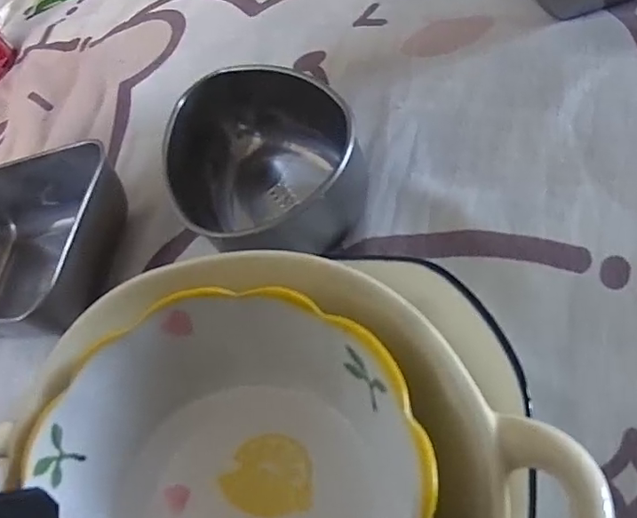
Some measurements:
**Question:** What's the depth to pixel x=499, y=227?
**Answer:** I'd estimate 0.284m.

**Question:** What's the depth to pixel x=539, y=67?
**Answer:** I'd estimate 0.329m.

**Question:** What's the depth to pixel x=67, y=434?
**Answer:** I'd estimate 0.204m.

